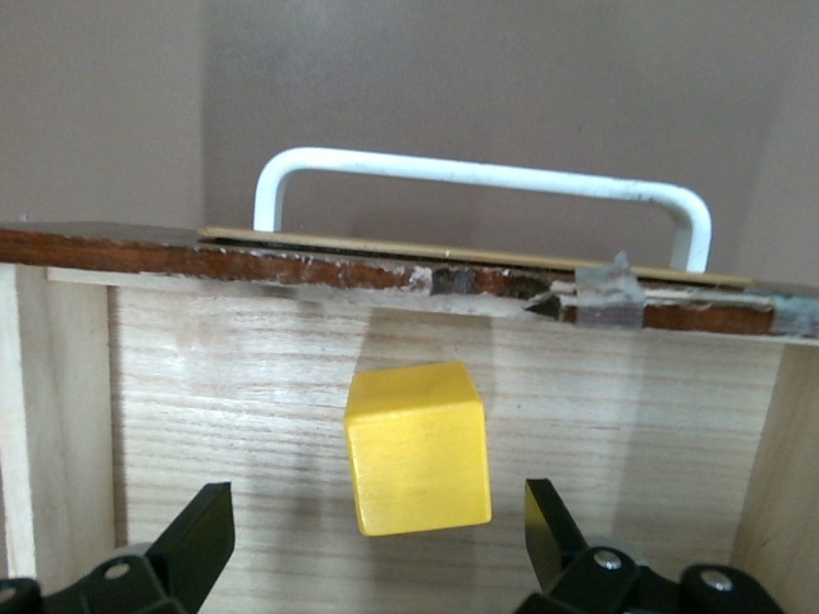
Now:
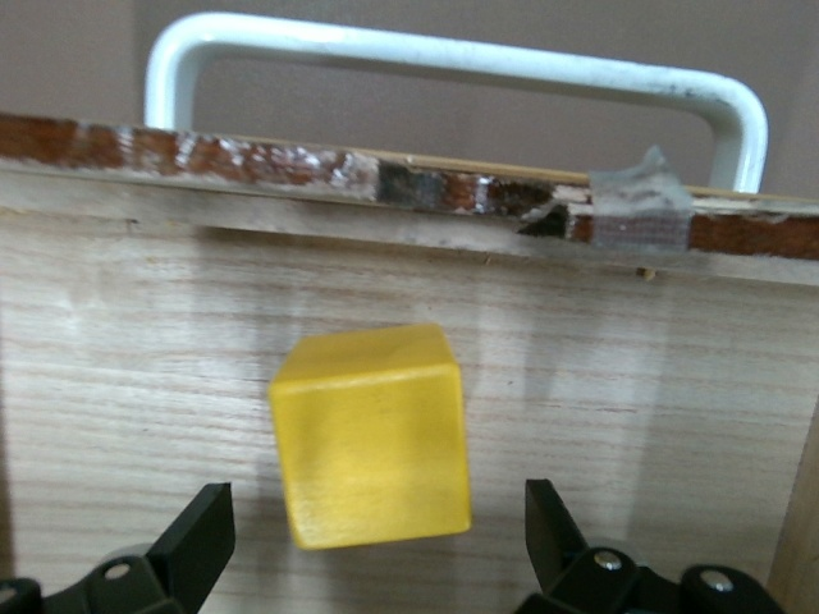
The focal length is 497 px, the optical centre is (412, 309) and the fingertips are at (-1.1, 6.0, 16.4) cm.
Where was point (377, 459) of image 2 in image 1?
[422, 469]
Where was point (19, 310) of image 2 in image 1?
[138, 352]
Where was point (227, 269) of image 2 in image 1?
[298, 320]
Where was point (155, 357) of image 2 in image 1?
[240, 388]
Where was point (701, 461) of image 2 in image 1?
[673, 468]
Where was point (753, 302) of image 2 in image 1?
[711, 343]
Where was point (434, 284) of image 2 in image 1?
[459, 331]
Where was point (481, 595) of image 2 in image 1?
[495, 576]
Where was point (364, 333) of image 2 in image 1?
[405, 370]
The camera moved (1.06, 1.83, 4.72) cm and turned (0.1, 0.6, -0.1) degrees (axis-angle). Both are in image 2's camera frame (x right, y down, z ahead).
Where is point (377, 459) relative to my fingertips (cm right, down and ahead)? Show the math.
In image 1: (422, 469)
Lens distortion: small
Without the rotation = (422, 469) rotated by (-0.1, -0.6, 0.1) degrees = (417, 470)
Shift in x = 417 - 377 = 40 px
Pixels from centre = 417 - 412 = 5 px
Depth = (focal length * move right - pixels from centre * move ahead) / shift = (497 * 1.06 - 5 * 4.72) / 40 = (526.82 - 23.6) / 40 = 503.22 / 40 = 12.6 cm
Right of the camera = (x - centre x) * depth / focal length = (377 - 412) * 12.6 / 497 = -0.9 cm
Down from the camera = (y - centre y) * depth / focal length = (459 - 309) * 12.6 / 497 = 3.8 cm
From the fingertips = (right, down, depth) - fingertips = (-0.9, 3.8, 12.6) - (-1.1, 6.0, 16.4) = (0.2, -2.2, -3.8) cm
Between the fingers? no
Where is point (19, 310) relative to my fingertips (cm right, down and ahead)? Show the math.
In image 1: (138, 352)
Lens distortion: small
Without the rotation = (138, 352) rotated by (-0.1, -0.6, 0.1) degrees = (131, 353)
Shift in x = 131 - 19 = 112 px
Pixels from centre = 131 - 412 = -281 px
Depth = (focal length * move right - pixels from centre * move ahead) / shift = (497 * 1.06 - (-281) * 4.72) / 112 = (526.82 - (-1326.32)) / 112 = 1853.14 / 112 = 16.5 cm
Right of the camera: about -13.2 cm
Down from the camera: about 0.0 cm
From the fingertips = (right, down, depth) - fingertips = (-13.2, 0.0, 16.5) - (-1.1, 6.0, 16.4) = (-12.1, -6.0, 0.1) cm
Between the fingers? no
